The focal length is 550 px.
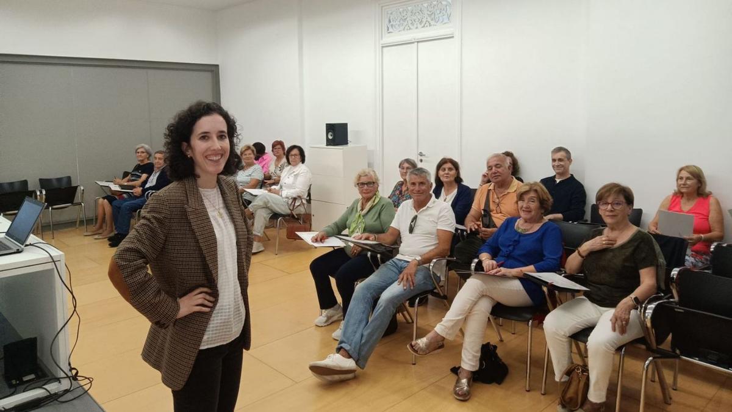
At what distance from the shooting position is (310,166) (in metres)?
7.74

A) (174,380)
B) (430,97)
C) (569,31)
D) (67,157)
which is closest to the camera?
(174,380)

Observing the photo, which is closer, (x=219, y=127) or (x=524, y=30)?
(x=219, y=127)

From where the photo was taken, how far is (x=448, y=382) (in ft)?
11.3

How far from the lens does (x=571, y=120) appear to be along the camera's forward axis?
5492 millimetres

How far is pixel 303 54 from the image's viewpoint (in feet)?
27.7

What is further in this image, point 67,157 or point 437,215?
point 67,157

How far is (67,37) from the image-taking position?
820 centimetres

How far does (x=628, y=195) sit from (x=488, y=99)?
10.6ft

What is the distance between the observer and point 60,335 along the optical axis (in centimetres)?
271

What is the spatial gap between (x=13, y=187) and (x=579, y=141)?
7455 mm

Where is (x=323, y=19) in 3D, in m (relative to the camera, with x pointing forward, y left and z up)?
(8.02, 0.62, 2.70)

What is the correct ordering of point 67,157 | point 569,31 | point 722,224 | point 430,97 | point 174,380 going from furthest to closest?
point 67,157
point 430,97
point 569,31
point 722,224
point 174,380

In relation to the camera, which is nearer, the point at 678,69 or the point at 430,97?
the point at 678,69

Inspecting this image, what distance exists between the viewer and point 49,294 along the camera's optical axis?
2756mm

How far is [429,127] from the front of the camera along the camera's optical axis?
688cm

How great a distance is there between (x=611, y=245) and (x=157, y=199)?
248 cm

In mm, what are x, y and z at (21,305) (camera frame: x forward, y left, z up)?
(3164, 1972, -570)

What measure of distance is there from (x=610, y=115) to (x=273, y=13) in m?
5.63

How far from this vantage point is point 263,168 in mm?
8570

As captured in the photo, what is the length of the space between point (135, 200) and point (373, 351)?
5073 millimetres

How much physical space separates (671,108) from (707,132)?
13.3 inches

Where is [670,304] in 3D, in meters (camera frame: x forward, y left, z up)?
(2.77, -1.52, -0.49)
